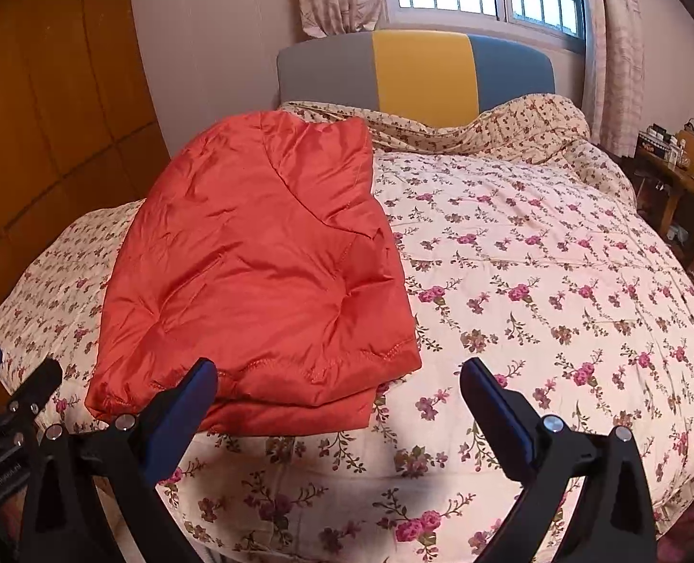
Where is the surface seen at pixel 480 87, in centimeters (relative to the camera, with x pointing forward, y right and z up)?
(83.9, 50.7, 72.0)

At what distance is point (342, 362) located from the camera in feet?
0.59

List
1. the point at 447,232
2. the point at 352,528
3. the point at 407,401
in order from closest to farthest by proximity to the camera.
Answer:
the point at 352,528 → the point at 407,401 → the point at 447,232

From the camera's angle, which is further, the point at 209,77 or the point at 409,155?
the point at 209,77

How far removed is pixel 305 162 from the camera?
24.5 centimetres

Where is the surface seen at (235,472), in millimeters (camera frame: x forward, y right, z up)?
(173, -82, -142)

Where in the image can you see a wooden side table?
(673, 169)

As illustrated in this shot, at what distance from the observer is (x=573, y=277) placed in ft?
0.95

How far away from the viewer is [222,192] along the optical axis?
0.22 m

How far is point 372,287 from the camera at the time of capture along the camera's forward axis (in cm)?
20.6

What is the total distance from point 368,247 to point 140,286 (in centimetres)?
18.9

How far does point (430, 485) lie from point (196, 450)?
178 mm

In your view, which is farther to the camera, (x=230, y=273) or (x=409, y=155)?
(x=409, y=155)

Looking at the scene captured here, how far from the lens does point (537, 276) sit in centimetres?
29.8

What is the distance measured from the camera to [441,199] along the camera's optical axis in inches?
17.24

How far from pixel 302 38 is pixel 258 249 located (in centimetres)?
138.5

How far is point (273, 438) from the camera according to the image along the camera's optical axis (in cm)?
19.6

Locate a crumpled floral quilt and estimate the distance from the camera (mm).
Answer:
[520,126], 861 mm

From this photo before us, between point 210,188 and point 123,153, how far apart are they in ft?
5.02
